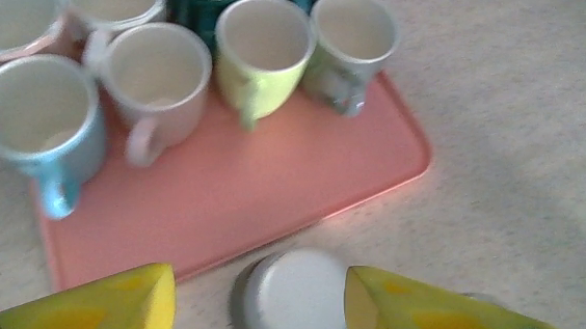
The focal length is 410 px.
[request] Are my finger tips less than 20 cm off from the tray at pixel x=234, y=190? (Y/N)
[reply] N
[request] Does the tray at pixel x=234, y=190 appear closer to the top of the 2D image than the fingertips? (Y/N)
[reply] Y
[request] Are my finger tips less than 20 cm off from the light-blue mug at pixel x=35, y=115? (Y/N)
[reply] N
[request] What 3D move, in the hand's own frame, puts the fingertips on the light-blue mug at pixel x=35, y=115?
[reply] 18.0 cm left; 5.7 cm down; 22.5 cm forward
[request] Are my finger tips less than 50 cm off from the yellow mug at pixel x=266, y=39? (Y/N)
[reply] Y
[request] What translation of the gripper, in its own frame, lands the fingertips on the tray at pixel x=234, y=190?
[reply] 2.4 cm left; 14.6 cm down; 25.2 cm forward
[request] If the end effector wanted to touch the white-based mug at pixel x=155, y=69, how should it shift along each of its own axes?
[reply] 9.0 cm left; 3.1 cm down; 26.5 cm forward
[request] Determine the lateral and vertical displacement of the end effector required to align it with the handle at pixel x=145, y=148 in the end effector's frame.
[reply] 8.5 cm left; 7.1 cm down
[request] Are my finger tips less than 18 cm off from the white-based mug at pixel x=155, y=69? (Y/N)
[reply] N
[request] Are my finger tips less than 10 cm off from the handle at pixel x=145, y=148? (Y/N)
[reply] N
